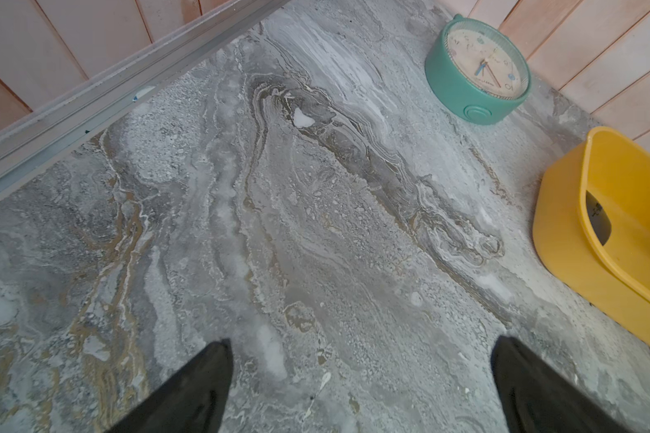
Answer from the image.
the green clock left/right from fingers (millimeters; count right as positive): +130
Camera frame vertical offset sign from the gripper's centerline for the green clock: up
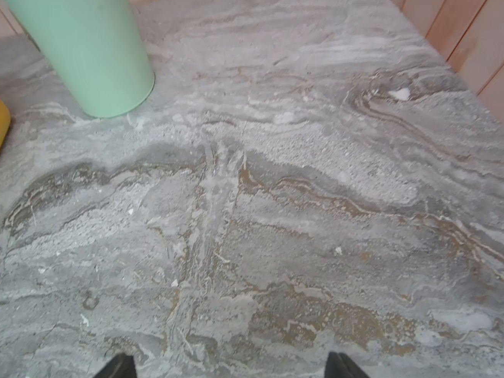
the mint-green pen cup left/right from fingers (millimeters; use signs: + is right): -147
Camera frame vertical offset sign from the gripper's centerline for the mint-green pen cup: up
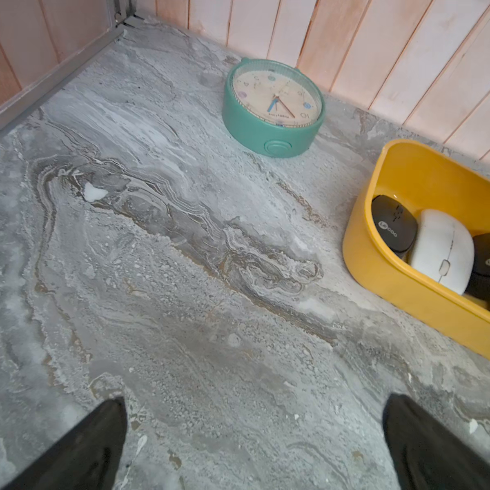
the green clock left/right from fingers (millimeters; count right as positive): +23
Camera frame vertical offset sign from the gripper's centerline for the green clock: up
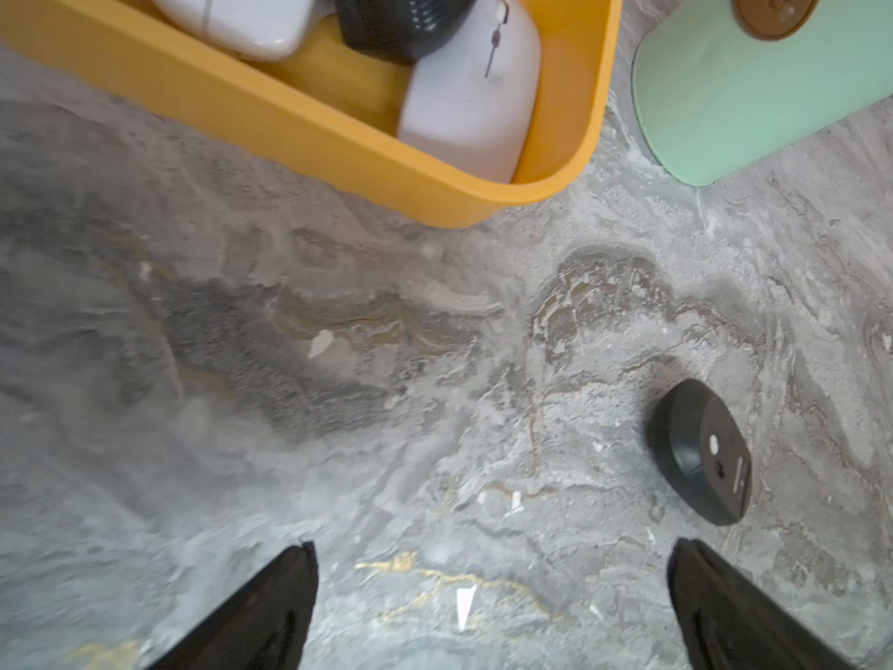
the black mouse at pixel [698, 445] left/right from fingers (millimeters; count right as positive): +113
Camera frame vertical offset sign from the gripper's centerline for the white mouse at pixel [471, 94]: up
